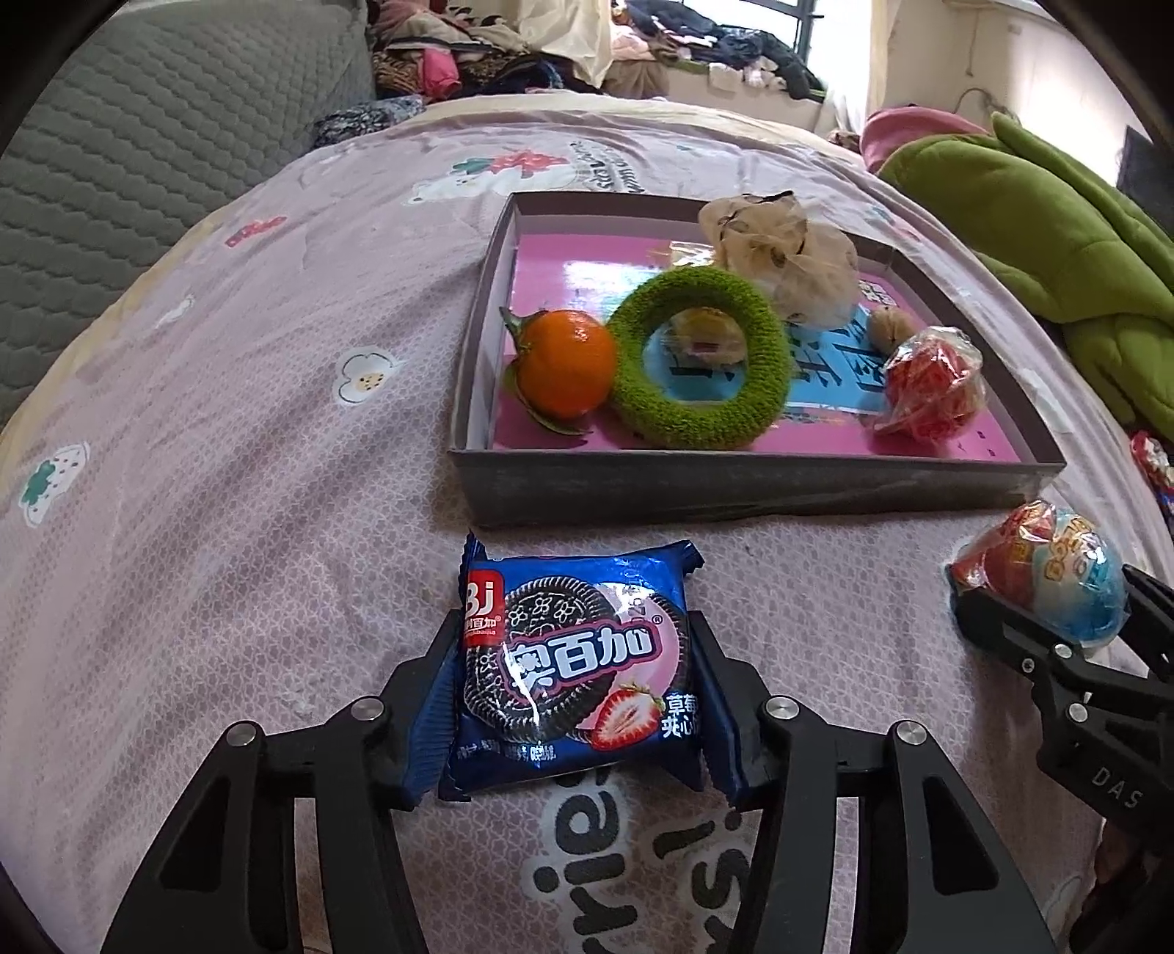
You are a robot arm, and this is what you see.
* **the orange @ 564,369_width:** 0.033 metres.
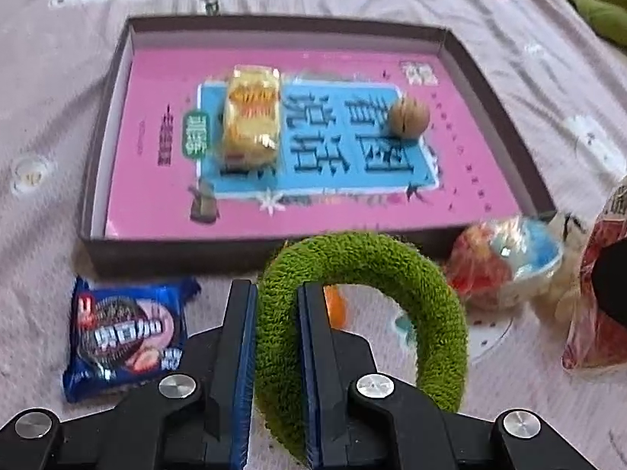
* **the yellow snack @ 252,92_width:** 0.037 metres.
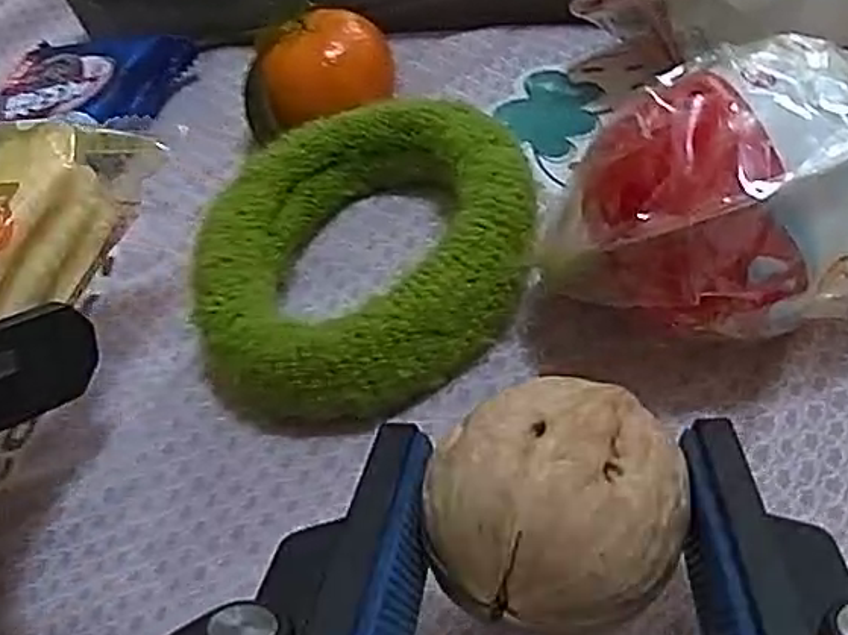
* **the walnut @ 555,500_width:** 0.031 metres.
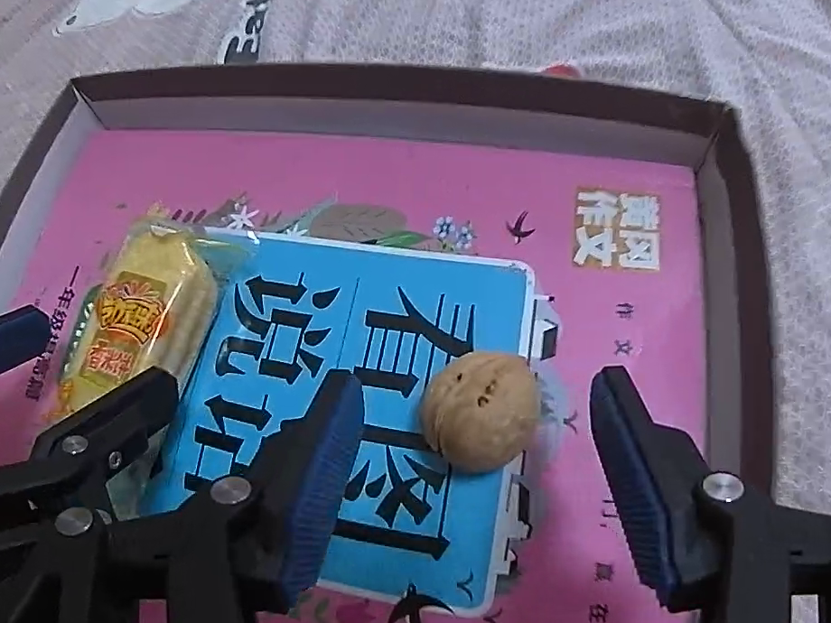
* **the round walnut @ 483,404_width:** 0.032 metres.
